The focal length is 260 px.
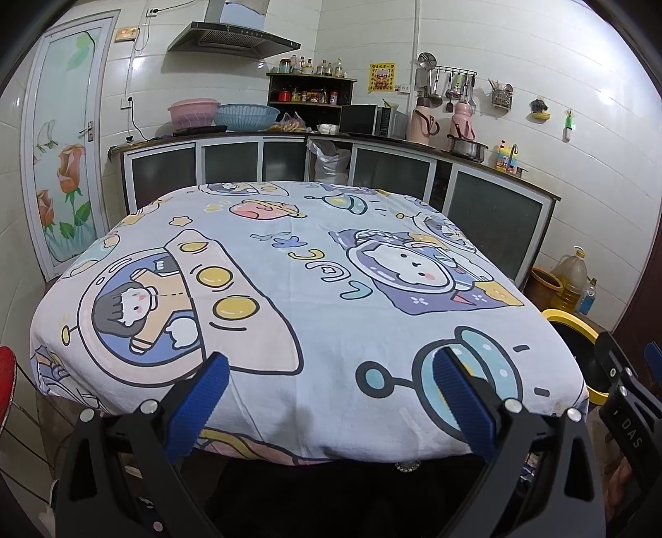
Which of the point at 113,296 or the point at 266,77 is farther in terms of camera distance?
the point at 266,77

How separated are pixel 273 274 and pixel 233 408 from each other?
0.187 metres

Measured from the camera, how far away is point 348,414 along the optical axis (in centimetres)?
16.7

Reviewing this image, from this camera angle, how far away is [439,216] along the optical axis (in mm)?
698

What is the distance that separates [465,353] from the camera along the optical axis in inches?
8.67

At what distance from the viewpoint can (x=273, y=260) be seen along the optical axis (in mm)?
349

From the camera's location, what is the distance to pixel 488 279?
384 millimetres

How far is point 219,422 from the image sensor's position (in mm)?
156

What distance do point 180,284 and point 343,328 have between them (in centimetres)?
20.5

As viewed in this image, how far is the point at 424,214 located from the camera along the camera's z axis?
25.52 inches

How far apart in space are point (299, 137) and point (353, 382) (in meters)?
1.984

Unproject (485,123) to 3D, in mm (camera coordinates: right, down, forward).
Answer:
(1155, -1184, 1360)

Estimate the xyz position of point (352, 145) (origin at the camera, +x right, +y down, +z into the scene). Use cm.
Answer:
(15.3, -99.4, 165.8)

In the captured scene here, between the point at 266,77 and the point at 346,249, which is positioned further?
the point at 266,77

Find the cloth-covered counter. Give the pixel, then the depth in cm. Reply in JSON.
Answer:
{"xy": [315, 298], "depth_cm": 28.2}

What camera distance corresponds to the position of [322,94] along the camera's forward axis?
2005 mm

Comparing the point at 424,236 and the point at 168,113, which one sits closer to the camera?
the point at 424,236

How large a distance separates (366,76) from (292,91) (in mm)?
723
